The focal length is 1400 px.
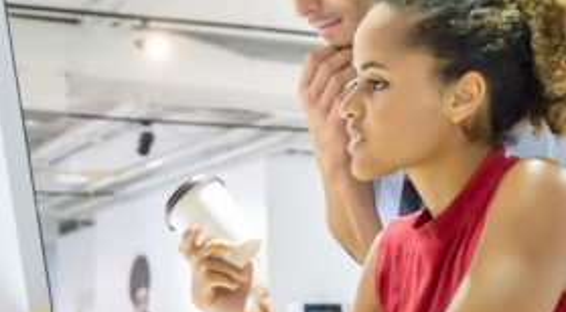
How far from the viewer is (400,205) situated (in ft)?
6.80

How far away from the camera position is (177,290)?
15411 millimetres

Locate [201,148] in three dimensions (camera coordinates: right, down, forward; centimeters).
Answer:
(-89, -8, 1535)

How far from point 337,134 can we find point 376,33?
46 centimetres

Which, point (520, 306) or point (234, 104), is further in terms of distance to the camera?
point (234, 104)

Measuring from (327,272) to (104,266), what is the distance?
179 inches

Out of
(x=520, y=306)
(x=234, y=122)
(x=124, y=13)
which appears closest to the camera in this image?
(x=520, y=306)

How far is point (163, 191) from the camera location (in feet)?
54.4

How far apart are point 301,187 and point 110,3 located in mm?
5022

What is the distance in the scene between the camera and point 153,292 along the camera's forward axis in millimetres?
16135

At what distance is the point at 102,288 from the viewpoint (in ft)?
59.7

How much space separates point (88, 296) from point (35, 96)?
9783mm

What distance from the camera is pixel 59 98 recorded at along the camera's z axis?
33.4 feet

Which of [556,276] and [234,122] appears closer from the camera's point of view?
[556,276]

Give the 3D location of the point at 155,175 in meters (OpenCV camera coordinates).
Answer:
(-1.54, 0.23, 16.93)

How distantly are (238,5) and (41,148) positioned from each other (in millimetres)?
6590

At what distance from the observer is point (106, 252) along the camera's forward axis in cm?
1806

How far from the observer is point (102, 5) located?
10035mm

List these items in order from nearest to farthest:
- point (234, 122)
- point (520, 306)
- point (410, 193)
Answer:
point (520, 306) < point (410, 193) < point (234, 122)

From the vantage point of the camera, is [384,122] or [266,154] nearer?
[384,122]

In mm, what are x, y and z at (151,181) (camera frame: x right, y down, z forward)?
(-1618, 311, 17214)

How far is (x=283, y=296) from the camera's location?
14.3 m

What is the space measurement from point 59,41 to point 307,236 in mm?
4911
